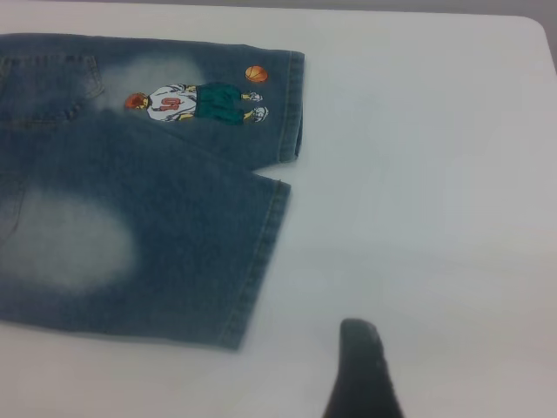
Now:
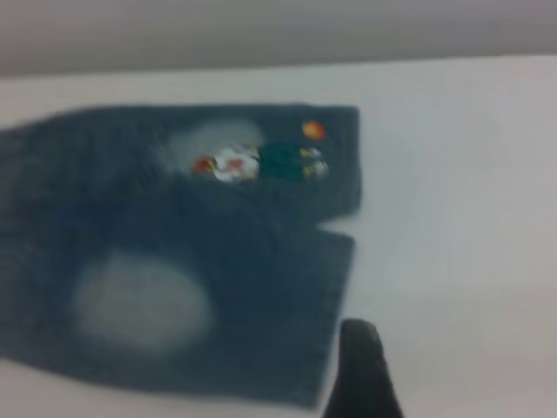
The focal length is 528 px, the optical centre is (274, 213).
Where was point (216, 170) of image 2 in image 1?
[150, 108]
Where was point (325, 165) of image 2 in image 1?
[265, 109]
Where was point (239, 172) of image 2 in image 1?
[175, 112]
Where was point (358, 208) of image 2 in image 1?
[295, 155]
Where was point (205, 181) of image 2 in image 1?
[138, 120]
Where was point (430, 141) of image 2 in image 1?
[372, 93]
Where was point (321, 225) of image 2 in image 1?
[257, 171]
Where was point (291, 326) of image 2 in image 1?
[220, 270]
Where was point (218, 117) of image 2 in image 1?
[155, 53]
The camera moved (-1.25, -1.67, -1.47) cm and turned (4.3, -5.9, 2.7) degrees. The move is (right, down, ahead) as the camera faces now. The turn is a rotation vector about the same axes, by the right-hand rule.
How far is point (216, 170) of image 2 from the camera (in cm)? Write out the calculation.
In image 1: (150, 108)
Lens distortion: small
Corrected for the turn = (150, 108) rotated by (-4.3, 5.9, -2.7) degrees = (204, 155)
Disparity in y = 155 - 170 = -15 px
Pixels from centre = 155 - 213 = -58 px
Depth = (focal length * move down - pixels from centre * move ahead) / disparity = (528 * (-1.67) - (-58) * (-1.47)) / (-15) = (-881.76 - 85.26) / (-15) = -967.02 / (-15) = 64.5 cm
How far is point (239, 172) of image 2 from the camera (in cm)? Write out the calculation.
In image 1: (175, 112)
Lens distortion: small
Corrected for the turn = (175, 112) rotated by (-4.3, 5.9, -2.7) degrees = (228, 157)
Disparity in y = 157 - 172 = -15 px
Pixels from centre = 157 - 213 = -56 px
Depth = (focal length * move down - pixels from centre * move ahead) / disparity = (528 * (-1.67) - (-56) * (-1.47)) / (-15) = (-881.76 - 82.32) / (-15) = -964.08 / (-15) = 64.3 cm
